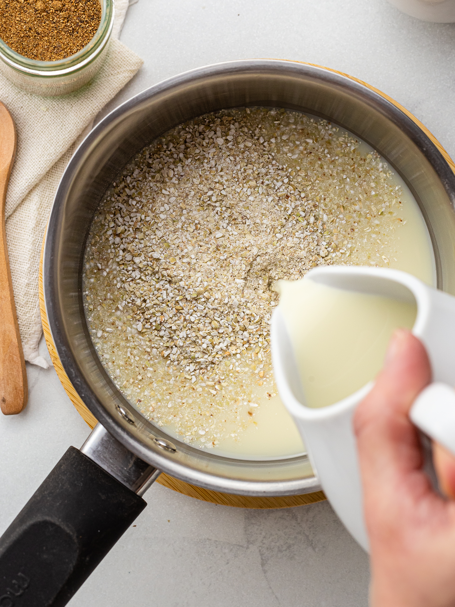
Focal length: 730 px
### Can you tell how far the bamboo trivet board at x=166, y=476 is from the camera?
34.5cm

